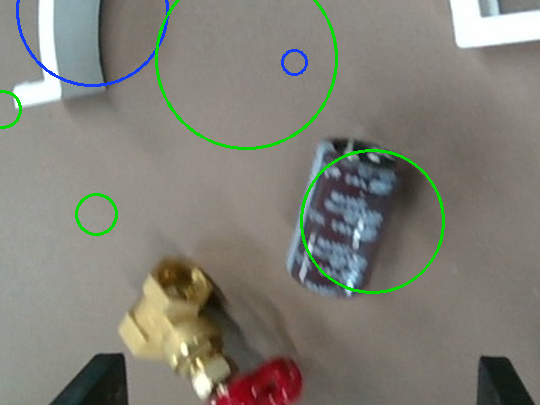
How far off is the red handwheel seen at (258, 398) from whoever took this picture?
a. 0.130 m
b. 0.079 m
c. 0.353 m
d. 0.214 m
d. 0.214 m
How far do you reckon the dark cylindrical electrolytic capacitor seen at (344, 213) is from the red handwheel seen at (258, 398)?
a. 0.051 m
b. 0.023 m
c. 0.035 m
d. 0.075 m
d. 0.075 m
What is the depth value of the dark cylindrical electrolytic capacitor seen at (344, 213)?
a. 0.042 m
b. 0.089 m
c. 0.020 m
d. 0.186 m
d. 0.186 m
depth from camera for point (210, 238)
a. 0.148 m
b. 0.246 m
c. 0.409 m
b. 0.246 m
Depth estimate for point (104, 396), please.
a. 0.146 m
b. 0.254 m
a. 0.146 m
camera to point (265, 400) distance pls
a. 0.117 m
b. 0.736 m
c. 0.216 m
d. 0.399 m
c. 0.216 m
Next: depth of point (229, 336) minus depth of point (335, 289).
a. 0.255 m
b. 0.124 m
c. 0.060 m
c. 0.060 m
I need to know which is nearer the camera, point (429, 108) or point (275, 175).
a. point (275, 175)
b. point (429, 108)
b. point (429, 108)
